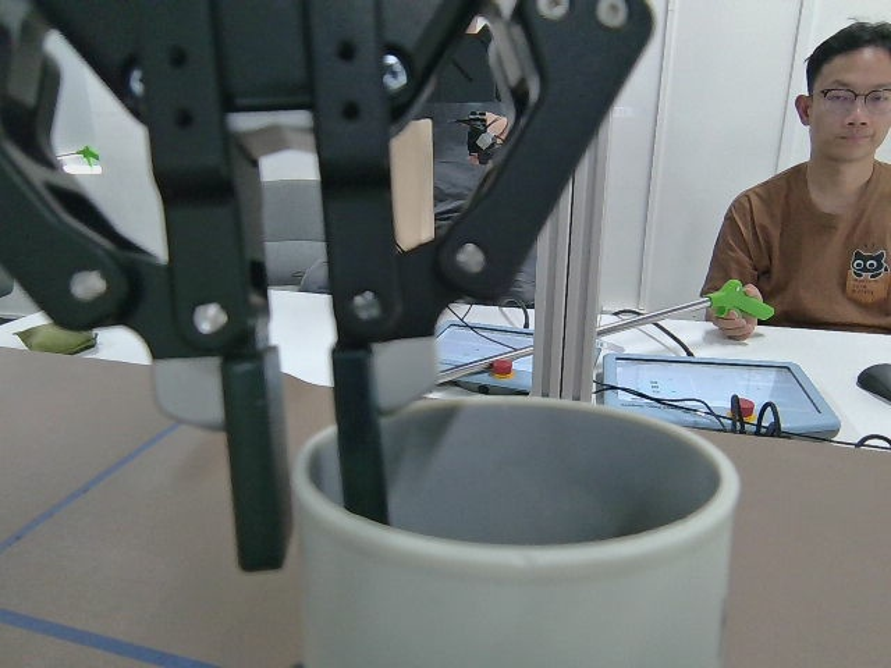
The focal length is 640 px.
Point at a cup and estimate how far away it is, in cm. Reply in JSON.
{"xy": [554, 536], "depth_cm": 15.9}
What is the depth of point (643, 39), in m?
0.115
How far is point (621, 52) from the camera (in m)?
0.114
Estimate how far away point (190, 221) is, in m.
0.114
